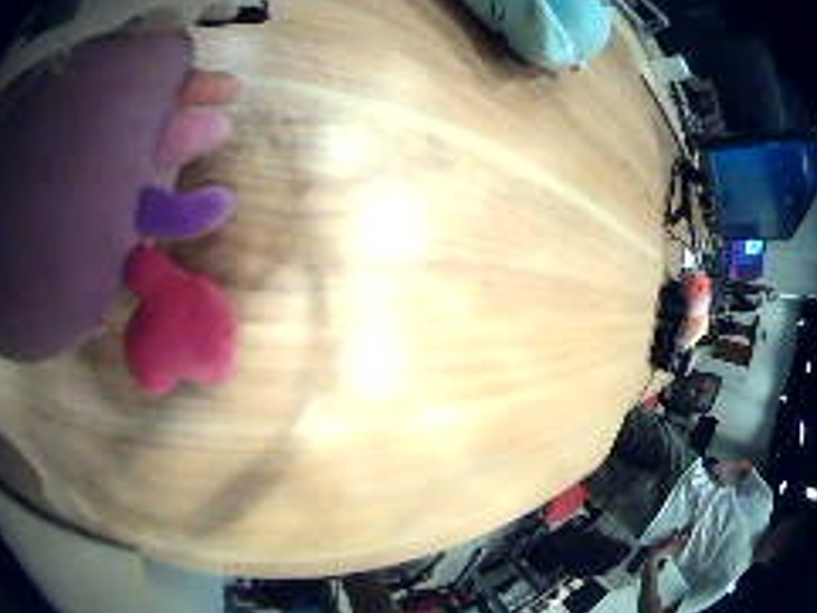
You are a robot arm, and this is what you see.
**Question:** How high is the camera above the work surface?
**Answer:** ~10.9 cm.

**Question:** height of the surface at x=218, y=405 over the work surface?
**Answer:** ~0.0 cm.

